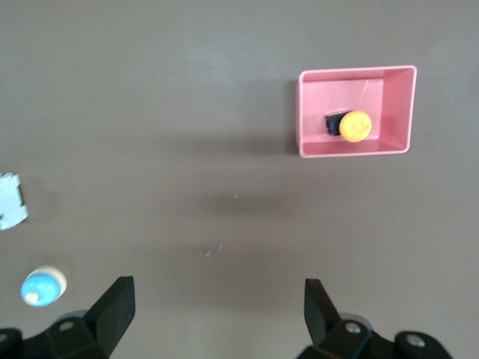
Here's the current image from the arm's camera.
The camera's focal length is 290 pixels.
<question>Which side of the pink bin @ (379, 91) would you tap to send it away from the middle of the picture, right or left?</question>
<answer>left</answer>
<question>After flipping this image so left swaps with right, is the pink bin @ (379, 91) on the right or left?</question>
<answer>left</answer>
